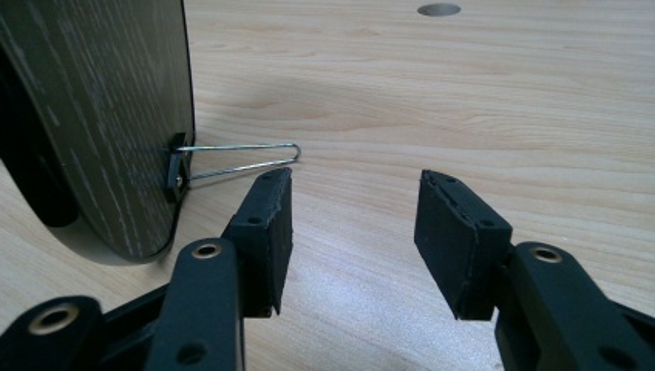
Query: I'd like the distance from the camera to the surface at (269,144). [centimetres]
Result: 22.8 centimeters
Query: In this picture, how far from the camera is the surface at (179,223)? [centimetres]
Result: 18.8 centimeters
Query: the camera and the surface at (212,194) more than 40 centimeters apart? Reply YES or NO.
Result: NO
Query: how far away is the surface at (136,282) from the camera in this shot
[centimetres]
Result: 16.3 centimeters
